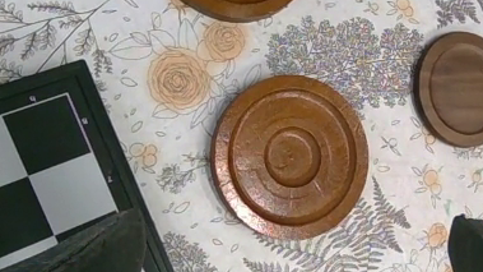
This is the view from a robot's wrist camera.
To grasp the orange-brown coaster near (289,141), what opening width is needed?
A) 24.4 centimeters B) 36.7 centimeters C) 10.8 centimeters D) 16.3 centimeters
C) 10.8 centimeters

